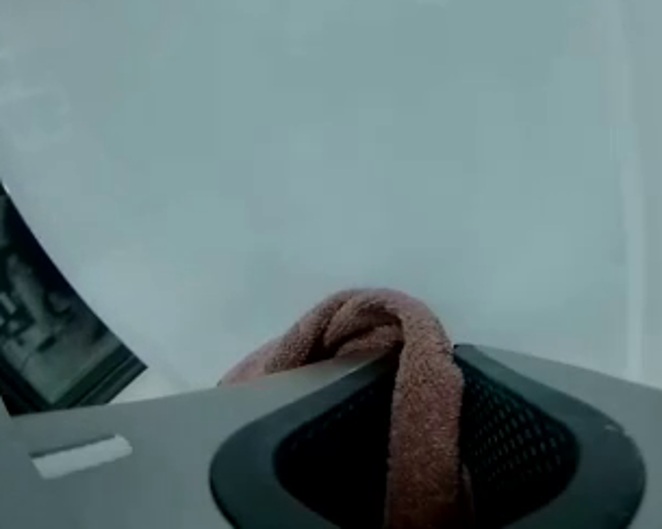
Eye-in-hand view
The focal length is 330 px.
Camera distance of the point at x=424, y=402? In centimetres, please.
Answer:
8.4 cm
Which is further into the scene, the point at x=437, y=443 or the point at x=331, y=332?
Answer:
the point at x=331, y=332
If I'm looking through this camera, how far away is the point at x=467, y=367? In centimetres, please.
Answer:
8.8 cm
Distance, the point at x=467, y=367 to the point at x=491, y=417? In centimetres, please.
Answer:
1.5 cm
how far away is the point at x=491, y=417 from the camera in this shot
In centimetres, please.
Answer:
7.9 cm
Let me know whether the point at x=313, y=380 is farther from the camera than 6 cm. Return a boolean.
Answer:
true
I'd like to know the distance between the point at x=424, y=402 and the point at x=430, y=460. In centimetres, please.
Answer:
1.6 cm
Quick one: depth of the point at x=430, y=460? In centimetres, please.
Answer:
8.1 cm
